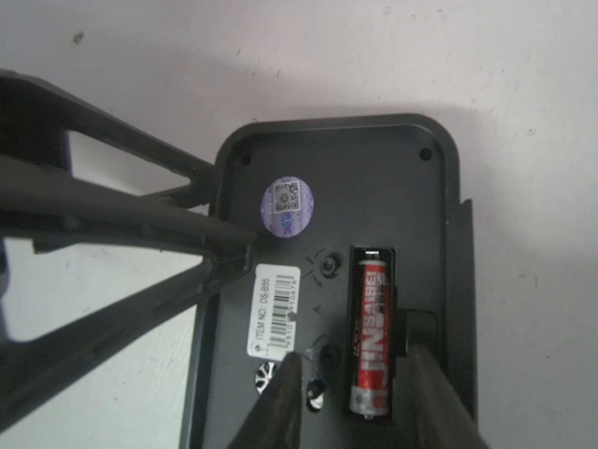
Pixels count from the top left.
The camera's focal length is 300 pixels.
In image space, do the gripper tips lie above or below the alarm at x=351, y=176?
In the image, the gripper tips are below the alarm at x=351, y=176.
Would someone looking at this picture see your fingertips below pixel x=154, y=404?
No.
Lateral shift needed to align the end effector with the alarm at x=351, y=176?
Lining my fingers up with the alarm at x=351, y=176 takes a sideways move of 1.0 cm right.
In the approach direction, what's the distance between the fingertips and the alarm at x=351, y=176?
The forward offset of the alarm at x=351, y=176 from the gripper's fingertips along the tool axis is 5.0 cm.
